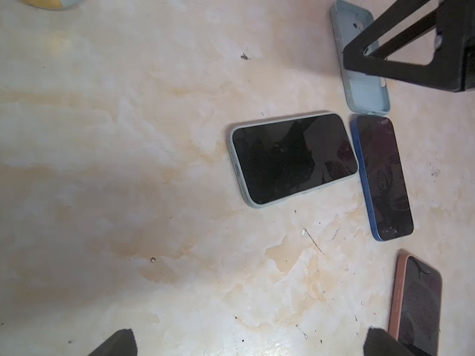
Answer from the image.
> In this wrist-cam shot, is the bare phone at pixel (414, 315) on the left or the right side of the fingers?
Right.
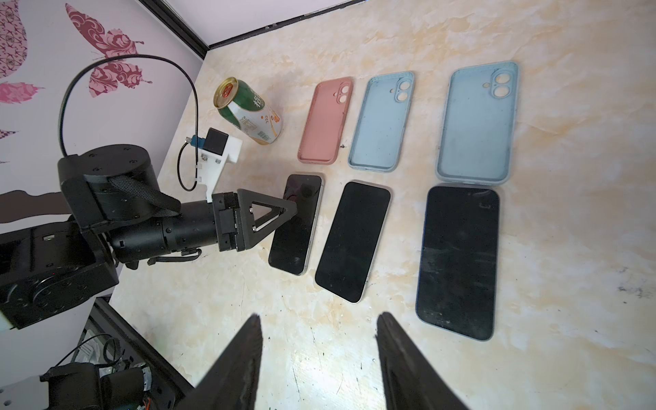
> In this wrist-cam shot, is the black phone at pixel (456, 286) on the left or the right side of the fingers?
Right.
